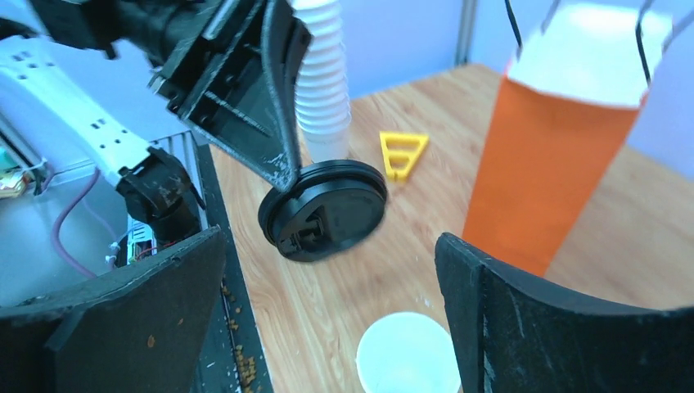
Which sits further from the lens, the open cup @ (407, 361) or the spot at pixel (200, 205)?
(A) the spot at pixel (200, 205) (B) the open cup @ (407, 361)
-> A
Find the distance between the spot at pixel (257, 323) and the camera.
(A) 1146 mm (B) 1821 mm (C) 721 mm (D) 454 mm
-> D
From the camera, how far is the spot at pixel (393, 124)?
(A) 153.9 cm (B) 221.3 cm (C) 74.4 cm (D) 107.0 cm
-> C
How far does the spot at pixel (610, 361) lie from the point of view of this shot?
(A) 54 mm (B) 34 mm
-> A
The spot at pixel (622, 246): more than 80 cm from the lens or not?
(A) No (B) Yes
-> A
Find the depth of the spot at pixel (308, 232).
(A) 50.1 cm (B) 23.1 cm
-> B
